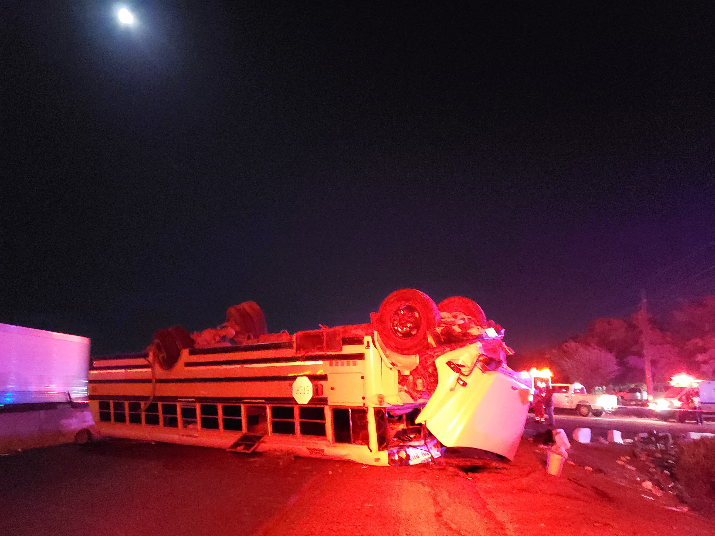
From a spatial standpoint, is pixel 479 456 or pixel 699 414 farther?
pixel 699 414

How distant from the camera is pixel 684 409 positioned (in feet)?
61.2

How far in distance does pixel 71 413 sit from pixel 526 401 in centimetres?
1083

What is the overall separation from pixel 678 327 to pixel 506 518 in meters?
38.2

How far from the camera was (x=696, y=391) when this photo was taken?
19094 mm

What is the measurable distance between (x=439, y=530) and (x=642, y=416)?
19.4m

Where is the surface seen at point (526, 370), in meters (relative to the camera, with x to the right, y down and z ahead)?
(3.75, 2.28, 10.82)

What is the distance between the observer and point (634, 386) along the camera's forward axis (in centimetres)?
3155

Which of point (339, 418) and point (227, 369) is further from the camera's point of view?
point (227, 369)

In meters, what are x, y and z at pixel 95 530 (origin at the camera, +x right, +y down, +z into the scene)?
(-2.82, 2.83, 5.24)

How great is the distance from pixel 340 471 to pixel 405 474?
1.00 m

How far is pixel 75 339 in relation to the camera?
14.2 meters

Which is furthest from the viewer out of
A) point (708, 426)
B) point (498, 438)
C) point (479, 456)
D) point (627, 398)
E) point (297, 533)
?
point (627, 398)

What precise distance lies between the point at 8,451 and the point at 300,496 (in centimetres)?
807

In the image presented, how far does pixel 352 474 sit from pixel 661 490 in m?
5.04

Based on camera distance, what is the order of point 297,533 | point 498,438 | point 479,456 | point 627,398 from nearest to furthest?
point 297,533
point 498,438
point 479,456
point 627,398

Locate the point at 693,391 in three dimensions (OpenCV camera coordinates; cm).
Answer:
(1322, 485, 1916)

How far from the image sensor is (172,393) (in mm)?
10289

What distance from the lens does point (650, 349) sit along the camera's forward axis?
3344 centimetres

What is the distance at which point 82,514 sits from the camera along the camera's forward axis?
19.1ft

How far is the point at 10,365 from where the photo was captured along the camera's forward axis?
1222 centimetres

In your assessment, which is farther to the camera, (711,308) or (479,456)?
(711,308)

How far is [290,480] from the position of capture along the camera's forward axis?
705cm
